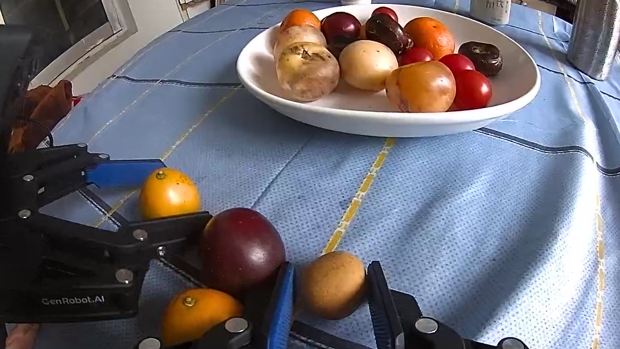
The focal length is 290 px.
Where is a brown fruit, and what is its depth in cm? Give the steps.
Location: (333, 284)
Endpoints: (331, 320), (332, 251)
Span in the image = sqrt((332 - 331)^2 + (320 - 251)^2) = 69 px
True span ≈ 2.7 cm
Distance from the camera = focal length * true span / span in the image = 290 * 2.7 / 69 = 11.3 cm
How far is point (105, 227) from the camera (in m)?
0.16
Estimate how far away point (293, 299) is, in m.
0.11
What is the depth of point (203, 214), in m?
0.14
